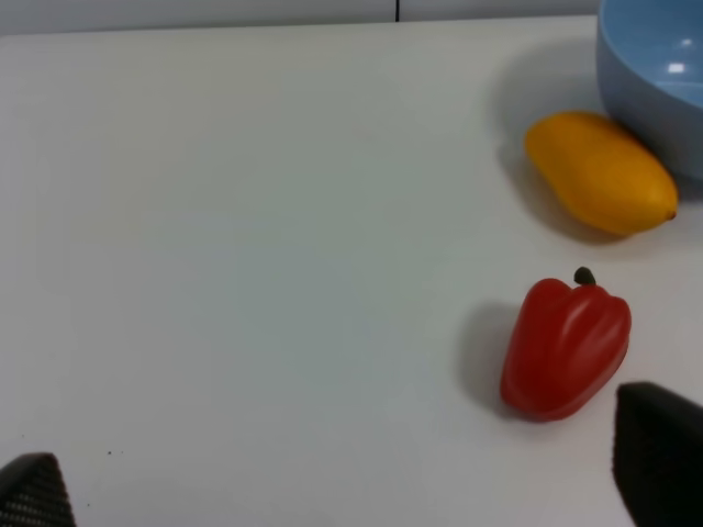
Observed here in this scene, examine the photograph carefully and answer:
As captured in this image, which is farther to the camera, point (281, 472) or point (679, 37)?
point (679, 37)

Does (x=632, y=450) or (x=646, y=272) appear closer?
(x=632, y=450)

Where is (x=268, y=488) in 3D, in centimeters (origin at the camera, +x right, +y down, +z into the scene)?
(-4.2, 10.3, 31.4)

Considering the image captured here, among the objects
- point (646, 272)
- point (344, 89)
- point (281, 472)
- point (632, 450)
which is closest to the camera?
point (632, 450)

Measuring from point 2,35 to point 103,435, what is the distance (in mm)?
417

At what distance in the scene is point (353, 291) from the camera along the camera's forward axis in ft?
1.278

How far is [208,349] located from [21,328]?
0.342 feet

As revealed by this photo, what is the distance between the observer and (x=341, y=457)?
0.324 metres

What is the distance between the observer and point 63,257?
40.3 cm

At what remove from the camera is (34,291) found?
38.6 cm

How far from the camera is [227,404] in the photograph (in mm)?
341

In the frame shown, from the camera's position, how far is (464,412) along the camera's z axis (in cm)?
34.1

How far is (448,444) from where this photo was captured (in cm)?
32.9

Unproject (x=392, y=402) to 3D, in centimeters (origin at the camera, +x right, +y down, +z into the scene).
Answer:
(1.8, 7.0, 34.4)

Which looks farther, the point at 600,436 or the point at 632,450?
the point at 600,436

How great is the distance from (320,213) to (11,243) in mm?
189

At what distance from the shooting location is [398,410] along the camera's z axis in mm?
341

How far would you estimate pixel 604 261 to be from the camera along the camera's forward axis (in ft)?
1.337

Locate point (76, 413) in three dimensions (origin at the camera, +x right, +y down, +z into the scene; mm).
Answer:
(-141, 73, 337)

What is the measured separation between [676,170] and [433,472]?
0.827ft

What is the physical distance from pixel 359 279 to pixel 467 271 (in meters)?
0.065

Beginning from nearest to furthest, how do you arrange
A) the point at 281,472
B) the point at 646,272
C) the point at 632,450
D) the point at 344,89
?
the point at 632,450, the point at 281,472, the point at 646,272, the point at 344,89

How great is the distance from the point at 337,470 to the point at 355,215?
17.1 cm
